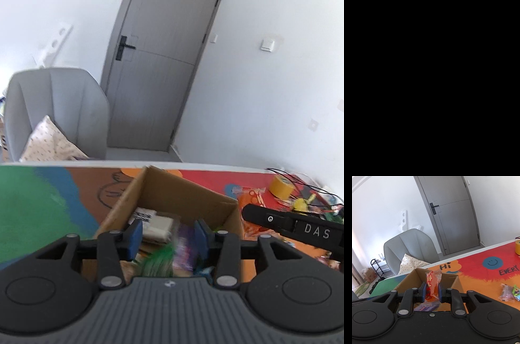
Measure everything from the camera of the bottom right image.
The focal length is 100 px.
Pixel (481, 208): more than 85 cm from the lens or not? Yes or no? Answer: yes
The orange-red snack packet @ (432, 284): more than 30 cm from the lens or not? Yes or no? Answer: no
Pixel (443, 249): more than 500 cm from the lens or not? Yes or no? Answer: no
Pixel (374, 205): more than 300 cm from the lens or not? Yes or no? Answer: no
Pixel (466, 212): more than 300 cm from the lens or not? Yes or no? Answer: no
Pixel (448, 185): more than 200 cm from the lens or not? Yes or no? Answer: no
